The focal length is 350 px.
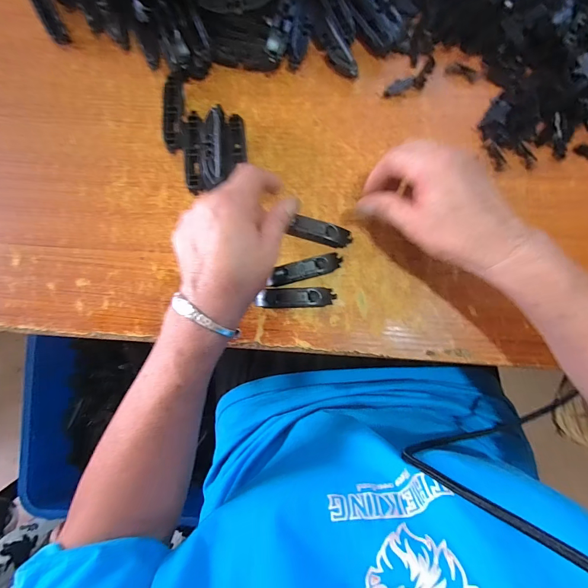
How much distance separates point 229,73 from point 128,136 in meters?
0.126

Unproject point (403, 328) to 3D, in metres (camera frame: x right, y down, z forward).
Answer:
(0.107, 0.034, 0.338)

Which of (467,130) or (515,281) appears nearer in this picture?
(515,281)

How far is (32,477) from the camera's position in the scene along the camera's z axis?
62.1 cm

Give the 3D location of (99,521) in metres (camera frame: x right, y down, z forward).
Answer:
(-0.136, 0.159, 0.244)

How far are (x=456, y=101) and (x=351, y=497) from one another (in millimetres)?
376

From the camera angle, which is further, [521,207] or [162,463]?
[521,207]

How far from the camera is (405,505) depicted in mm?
236

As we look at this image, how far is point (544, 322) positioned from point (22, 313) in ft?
1.529

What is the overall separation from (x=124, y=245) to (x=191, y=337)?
0.169 m

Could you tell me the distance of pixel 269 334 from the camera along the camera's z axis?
0.343m

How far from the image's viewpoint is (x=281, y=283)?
0.332 metres

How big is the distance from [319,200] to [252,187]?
0.100 metres

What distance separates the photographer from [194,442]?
29.6cm

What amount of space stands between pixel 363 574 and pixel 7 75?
565mm

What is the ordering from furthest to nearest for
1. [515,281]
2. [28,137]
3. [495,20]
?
[28,137] → [495,20] → [515,281]

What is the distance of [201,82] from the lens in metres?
0.367

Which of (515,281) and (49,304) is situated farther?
(49,304)

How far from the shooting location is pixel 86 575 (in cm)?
21.0

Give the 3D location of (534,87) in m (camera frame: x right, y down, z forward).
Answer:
(0.230, -0.197, 0.332)

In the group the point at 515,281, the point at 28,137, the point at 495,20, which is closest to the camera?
the point at 515,281

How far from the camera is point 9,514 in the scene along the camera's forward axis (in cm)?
63.7

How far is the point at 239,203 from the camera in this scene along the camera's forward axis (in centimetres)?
25.7
